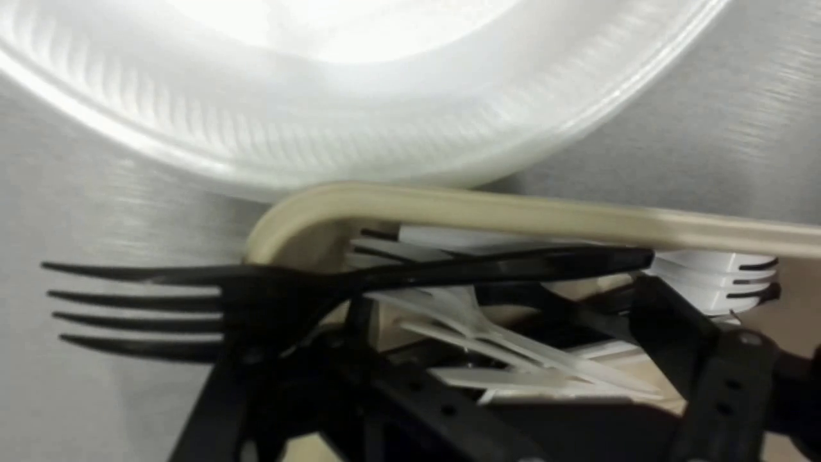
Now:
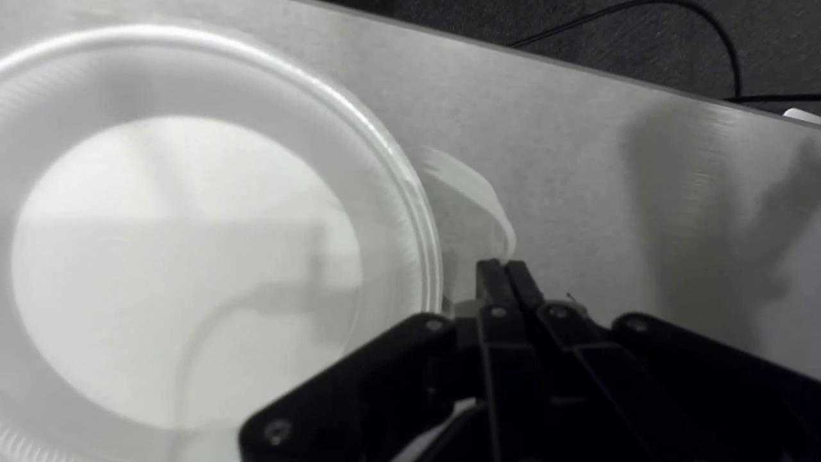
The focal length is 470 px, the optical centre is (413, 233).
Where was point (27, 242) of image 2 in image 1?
out of view
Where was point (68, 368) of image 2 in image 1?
out of view
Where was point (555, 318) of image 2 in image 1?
on the gripper
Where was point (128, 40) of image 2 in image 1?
out of view
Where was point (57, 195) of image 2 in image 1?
out of view
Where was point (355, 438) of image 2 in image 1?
on the gripper
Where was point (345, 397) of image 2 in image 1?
on the gripper
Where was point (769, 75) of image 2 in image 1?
out of view
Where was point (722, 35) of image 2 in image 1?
out of view
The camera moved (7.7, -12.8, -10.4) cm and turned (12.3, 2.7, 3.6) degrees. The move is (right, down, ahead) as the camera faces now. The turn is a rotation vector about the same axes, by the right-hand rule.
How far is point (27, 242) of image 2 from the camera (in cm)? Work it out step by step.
In image 1: out of view, so can't triangulate
Estimated depth: about 20.3 cm
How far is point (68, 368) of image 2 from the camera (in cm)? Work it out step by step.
In image 1: out of view, so can't triangulate
Estimated depth: about 22.1 cm
